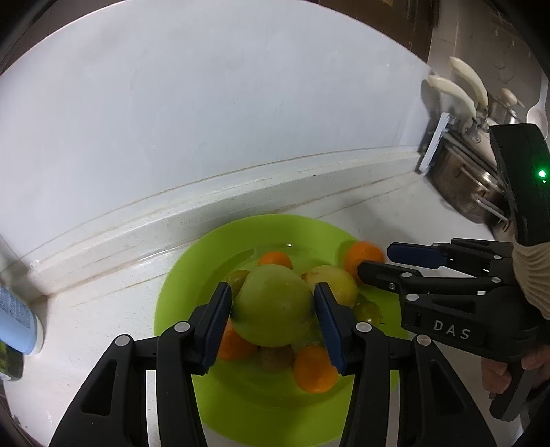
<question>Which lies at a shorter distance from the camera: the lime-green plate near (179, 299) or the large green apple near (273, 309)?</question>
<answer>The large green apple</answer>
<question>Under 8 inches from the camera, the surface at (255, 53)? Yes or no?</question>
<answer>Yes</answer>
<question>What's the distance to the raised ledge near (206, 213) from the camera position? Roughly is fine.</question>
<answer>8 inches</answer>
